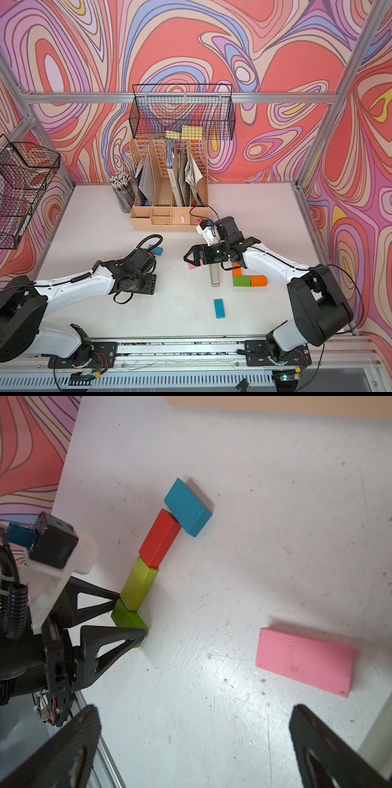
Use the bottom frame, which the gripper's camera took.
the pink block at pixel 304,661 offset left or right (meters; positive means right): +0.072
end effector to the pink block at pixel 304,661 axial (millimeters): 53
